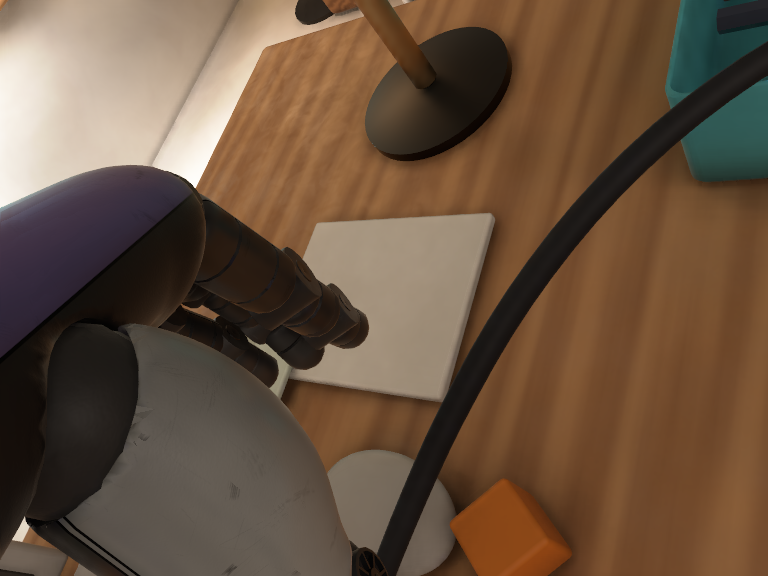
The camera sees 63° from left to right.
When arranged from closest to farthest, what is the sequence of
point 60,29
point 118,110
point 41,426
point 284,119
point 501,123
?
1. point 41,426
2. point 501,123
3. point 284,119
4. point 60,29
5. point 118,110

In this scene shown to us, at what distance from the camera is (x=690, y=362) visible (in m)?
0.42

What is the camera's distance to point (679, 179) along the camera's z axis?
1.623ft

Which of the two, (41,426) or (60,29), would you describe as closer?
(41,426)

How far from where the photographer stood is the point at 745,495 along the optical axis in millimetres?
372

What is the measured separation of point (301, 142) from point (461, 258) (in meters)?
0.35

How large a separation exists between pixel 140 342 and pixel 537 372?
396 millimetres

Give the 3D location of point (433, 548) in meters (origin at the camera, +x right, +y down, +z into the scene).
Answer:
(0.035, 0.183, 0.441)

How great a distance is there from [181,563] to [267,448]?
2.7 cm

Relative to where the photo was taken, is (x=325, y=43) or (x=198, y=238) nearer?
(x=198, y=238)

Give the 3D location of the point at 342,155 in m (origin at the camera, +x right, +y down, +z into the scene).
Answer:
(-0.050, -0.159, 0.755)

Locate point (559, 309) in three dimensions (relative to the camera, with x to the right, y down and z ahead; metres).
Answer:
(0.139, 0.017, 0.498)

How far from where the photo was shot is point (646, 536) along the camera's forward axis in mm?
390

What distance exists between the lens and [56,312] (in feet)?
0.39

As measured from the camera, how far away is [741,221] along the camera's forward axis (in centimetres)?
45.2

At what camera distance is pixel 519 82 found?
0.65 metres

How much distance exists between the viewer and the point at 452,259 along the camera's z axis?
1.860 ft

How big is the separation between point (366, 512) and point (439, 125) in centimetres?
39.3

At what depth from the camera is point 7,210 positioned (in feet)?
0.45

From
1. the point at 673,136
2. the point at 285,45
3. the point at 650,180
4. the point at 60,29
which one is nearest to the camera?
the point at 673,136

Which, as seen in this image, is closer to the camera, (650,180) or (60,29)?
(650,180)

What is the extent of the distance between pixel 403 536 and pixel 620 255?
10.69 inches

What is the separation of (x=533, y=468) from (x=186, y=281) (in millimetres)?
339
